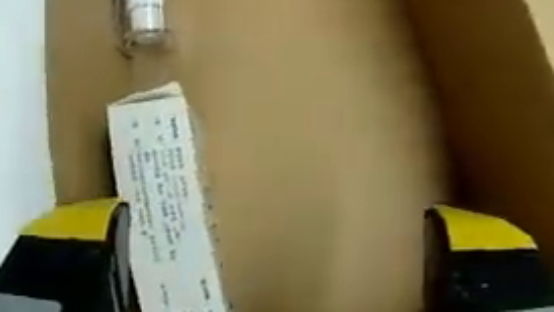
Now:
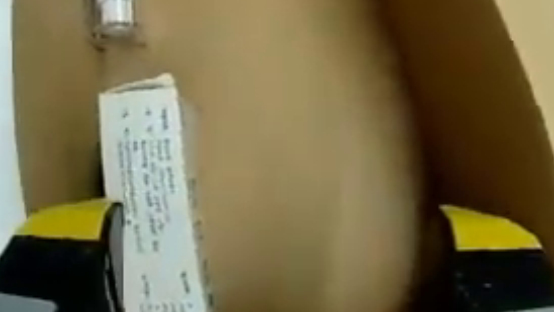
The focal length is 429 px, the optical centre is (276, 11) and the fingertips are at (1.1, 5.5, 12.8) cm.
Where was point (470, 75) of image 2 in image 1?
[500, 84]
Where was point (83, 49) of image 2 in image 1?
[111, 56]
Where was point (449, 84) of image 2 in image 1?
[478, 91]
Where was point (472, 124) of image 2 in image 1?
[500, 132]
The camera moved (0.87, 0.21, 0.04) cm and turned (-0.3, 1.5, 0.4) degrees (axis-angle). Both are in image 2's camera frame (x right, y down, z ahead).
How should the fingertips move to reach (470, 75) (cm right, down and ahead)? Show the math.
Same point in image 1: (500, 84)
Lens distortion: too large to triangulate
Estimated depth ≈ 15.0 cm
Right of the camera ≈ 7.4 cm
Down from the camera ≈ 2.4 cm
Offset = (right, down, depth) - fingertips = (7.4, 2.4, 15.0) - (1.1, 5.5, 12.8) = (6.3, -3.1, 2.2) cm
Would the fingertips close on that exact spot? no
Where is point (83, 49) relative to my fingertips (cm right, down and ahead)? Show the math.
Same point in image 1: (111, 56)
Lens distortion: too large to triangulate
Estimated depth ≈ 18.0 cm
Right of the camera ≈ -8.7 cm
Down from the camera ≈ 1.7 cm
Offset = (right, down, depth) - fingertips = (-8.7, 1.7, 18.0) - (1.1, 5.5, 12.8) = (-9.8, -3.8, 5.2) cm
Would the fingertips close on that exact spot? no
